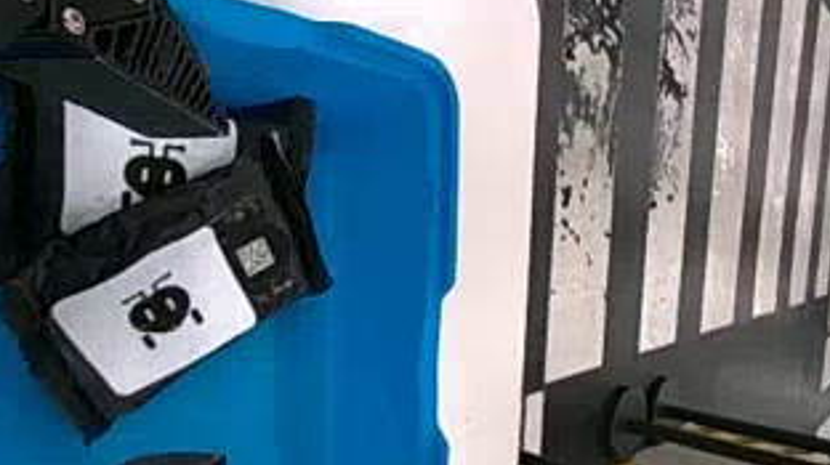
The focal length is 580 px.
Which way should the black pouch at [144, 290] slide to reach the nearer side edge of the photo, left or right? left
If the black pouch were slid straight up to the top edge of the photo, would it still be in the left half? yes
